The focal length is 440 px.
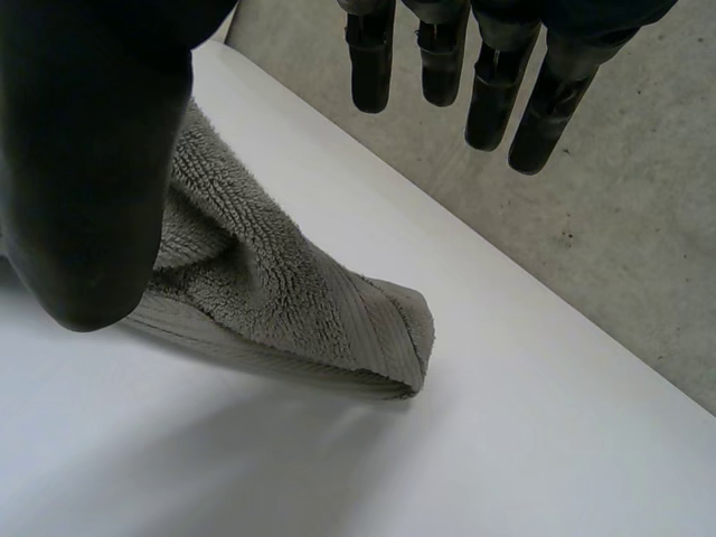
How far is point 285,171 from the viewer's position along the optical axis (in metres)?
0.532

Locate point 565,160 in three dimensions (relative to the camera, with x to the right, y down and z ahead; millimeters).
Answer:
(293, -145, 609)

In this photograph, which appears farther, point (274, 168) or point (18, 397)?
point (274, 168)

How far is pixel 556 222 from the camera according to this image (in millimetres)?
626

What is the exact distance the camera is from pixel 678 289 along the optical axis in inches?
21.87

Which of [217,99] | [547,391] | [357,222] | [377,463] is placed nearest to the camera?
[377,463]

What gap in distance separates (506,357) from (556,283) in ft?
0.873

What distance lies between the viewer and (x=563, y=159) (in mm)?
609

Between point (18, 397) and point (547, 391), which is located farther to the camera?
point (547, 391)

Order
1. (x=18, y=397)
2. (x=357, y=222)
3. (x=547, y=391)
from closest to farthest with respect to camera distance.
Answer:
(x=18, y=397), (x=547, y=391), (x=357, y=222)

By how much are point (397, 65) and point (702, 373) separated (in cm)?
62.0

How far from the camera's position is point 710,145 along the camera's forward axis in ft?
1.703

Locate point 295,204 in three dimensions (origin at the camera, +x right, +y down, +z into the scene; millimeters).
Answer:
(-63, -65, 475)

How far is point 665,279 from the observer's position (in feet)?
1.845

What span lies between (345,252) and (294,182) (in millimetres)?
128

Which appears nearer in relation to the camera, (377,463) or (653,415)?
(377,463)

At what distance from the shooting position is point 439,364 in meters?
0.363

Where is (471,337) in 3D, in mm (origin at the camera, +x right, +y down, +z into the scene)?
(113, 69, 423)

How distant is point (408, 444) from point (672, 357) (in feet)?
1.572

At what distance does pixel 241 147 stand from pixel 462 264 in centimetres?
30.8

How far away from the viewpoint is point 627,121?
56.2 cm

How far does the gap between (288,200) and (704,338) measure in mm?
540

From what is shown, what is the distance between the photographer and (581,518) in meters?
0.300
